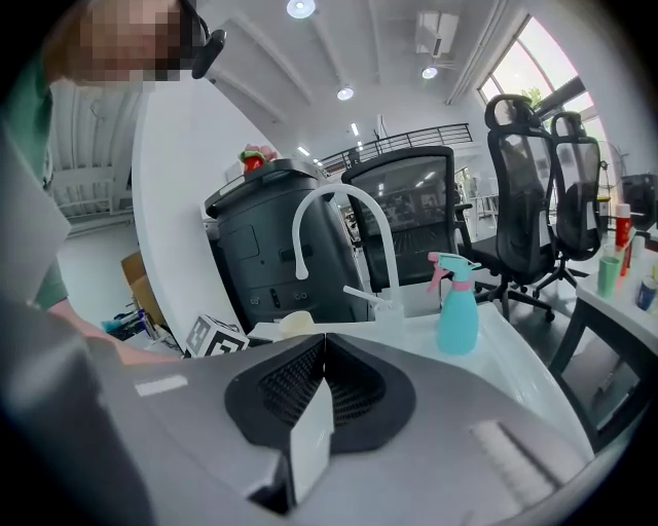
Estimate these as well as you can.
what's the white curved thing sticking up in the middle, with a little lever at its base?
a faucet

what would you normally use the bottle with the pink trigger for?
it's used for spraying liquid, like water or cleaner.

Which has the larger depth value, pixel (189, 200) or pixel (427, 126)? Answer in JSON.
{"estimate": "pixel (427, 126)"}

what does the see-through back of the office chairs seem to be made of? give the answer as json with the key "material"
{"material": "mesh"}

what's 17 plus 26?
43

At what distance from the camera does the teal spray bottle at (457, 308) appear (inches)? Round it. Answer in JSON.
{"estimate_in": 8}

